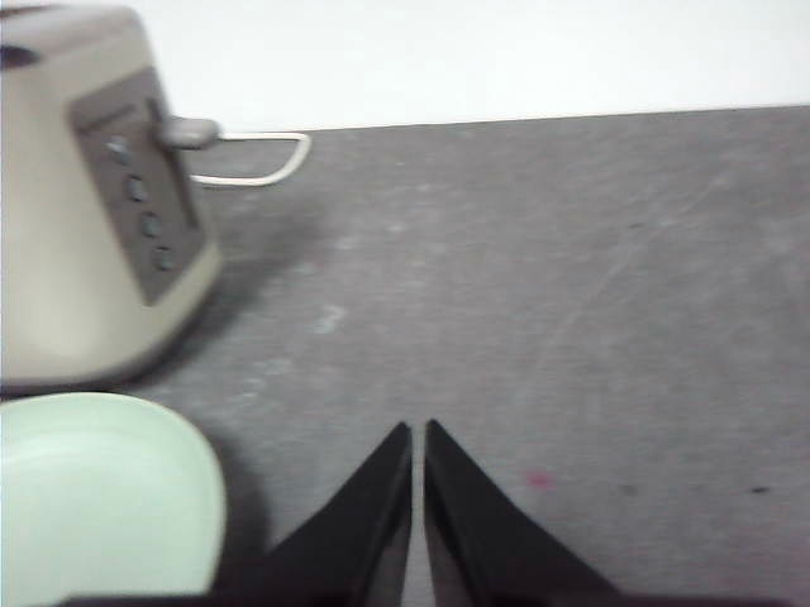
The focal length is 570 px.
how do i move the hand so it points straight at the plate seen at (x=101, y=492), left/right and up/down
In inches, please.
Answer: left: 5.6 / down: 4.0
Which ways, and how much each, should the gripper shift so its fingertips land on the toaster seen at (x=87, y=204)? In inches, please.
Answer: left: 6.1 / up: 0.7 / forward: 6.5
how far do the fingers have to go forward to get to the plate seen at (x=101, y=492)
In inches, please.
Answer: 4.2
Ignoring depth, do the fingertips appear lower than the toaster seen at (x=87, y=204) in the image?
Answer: yes
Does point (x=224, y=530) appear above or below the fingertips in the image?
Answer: below
